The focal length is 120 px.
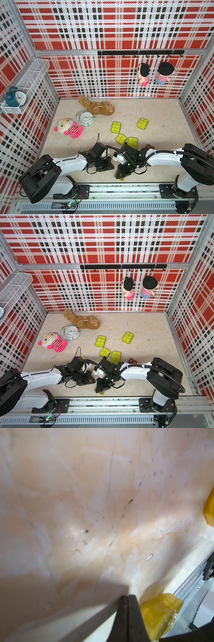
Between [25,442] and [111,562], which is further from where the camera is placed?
[111,562]

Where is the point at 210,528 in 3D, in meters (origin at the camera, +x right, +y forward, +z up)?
(0.168, 0.171, 0.010)

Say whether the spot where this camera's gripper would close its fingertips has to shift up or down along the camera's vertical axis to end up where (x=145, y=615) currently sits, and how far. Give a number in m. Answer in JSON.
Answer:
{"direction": "down", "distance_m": 0.024}

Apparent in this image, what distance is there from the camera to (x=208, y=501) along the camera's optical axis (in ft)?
0.409

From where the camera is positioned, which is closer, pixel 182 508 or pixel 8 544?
pixel 8 544

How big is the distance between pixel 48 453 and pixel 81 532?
1.10 inches

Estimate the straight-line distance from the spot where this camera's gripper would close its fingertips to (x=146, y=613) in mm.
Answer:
37

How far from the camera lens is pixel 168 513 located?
87 millimetres

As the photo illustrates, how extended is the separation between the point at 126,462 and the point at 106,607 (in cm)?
8.7

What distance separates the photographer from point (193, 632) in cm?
9.6

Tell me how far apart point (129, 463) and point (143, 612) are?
12.2 cm

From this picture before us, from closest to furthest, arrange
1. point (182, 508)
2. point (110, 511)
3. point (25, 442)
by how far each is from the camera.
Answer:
point (25, 442), point (110, 511), point (182, 508)

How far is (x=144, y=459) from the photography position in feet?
0.189

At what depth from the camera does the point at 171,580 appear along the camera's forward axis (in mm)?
153

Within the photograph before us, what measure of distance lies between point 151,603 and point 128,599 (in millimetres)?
54

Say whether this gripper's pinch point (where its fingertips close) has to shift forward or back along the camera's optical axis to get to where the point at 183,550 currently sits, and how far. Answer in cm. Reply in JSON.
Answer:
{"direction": "forward", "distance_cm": 4.3}

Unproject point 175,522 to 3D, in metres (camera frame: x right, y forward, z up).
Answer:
(0.062, 0.100, 0.010)

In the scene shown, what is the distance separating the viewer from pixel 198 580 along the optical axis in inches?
10.62

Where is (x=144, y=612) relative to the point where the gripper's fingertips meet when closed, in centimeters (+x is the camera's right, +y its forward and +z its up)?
(2.1, 2.0, -2.2)

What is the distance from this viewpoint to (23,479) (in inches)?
1.54

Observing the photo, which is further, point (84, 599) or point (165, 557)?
point (165, 557)

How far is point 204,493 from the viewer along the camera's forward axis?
11.3 centimetres

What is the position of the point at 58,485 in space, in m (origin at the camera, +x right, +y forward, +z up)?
(-0.016, 0.044, 0.016)

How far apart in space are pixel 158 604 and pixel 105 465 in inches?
5.23

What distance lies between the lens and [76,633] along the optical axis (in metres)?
0.080

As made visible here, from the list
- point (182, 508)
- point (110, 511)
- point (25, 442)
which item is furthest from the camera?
point (182, 508)

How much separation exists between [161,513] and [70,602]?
7.8 cm
